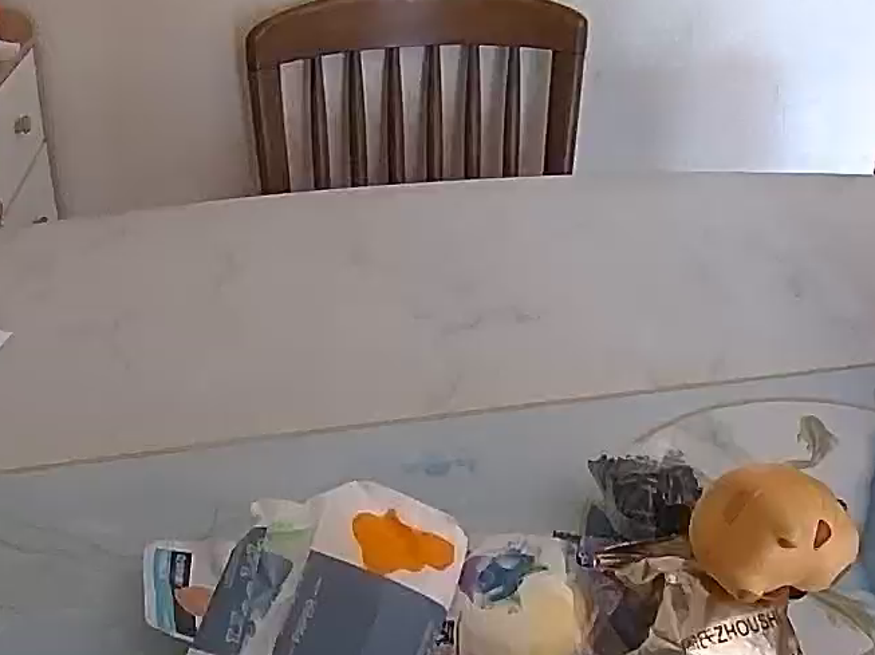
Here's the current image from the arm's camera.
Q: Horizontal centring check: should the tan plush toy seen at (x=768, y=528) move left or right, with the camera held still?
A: left
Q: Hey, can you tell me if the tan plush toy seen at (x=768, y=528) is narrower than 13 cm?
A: yes
